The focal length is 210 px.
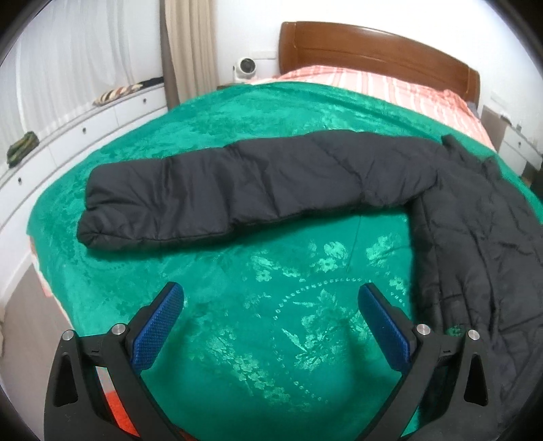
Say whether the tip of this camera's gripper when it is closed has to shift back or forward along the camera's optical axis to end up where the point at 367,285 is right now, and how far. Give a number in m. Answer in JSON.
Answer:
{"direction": "back", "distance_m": 0.034}

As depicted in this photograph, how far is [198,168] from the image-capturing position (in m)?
0.21

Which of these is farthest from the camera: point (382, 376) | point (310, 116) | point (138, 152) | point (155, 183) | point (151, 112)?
point (151, 112)

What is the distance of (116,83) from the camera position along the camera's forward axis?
1121mm

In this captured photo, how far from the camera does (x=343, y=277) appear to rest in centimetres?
14.7

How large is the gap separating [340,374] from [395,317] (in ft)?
0.19

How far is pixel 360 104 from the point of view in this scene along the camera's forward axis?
1.852ft

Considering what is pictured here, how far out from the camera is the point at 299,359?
10.6cm

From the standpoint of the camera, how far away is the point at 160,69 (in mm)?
1385

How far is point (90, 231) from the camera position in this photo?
14.0 cm

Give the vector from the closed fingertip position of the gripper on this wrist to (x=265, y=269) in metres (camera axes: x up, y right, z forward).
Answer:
(0.000, -0.003, 0.024)

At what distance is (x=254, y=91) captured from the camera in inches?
25.03

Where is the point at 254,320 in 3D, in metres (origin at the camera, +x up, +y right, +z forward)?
(-0.063, -0.010, 0.126)

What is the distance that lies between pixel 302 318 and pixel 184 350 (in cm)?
8.0

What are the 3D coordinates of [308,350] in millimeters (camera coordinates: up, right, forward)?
(-79, 24, 110)

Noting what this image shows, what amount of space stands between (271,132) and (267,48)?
6.155 feet

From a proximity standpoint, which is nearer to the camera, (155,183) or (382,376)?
(382,376)

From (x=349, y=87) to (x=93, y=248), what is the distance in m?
1.41

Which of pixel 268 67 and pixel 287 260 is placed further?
pixel 268 67

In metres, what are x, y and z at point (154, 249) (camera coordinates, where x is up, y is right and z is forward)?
(-0.022, -0.095, 0.153)

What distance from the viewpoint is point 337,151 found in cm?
23.8

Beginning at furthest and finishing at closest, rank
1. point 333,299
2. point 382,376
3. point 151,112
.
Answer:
point 151,112, point 333,299, point 382,376

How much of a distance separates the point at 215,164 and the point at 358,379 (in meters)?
0.23

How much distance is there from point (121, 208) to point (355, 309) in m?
0.21

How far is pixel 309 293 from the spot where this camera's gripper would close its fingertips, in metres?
0.03

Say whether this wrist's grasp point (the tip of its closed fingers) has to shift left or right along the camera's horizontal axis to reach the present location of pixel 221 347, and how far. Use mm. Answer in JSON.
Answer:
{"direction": "left", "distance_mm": 30}

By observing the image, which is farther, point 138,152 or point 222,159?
point 138,152
